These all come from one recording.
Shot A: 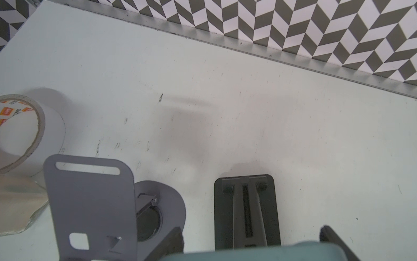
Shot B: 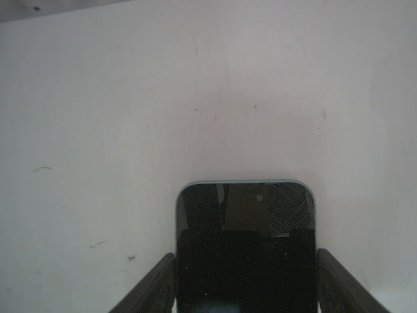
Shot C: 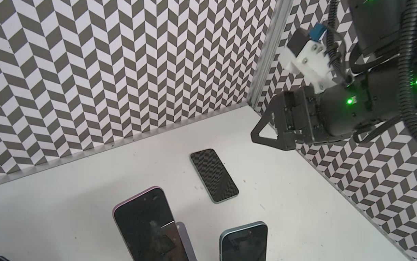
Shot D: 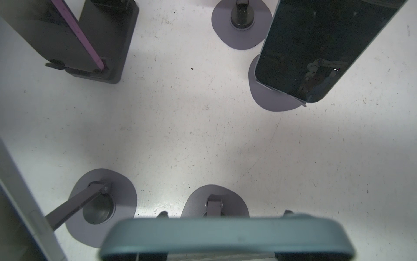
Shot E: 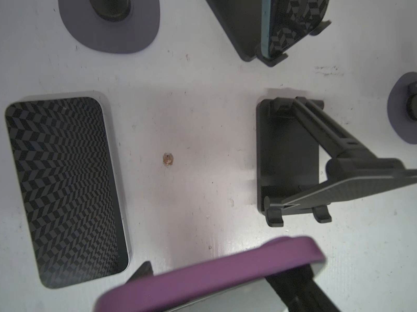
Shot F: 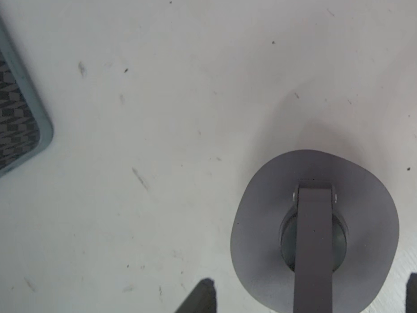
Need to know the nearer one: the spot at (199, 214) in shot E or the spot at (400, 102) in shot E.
spot at (199, 214) in shot E
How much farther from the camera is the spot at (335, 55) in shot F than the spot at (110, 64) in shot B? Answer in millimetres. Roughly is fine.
54
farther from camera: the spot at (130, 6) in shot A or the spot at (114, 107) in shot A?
spot at (130, 6) in shot A
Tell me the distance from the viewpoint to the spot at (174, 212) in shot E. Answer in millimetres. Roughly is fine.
171
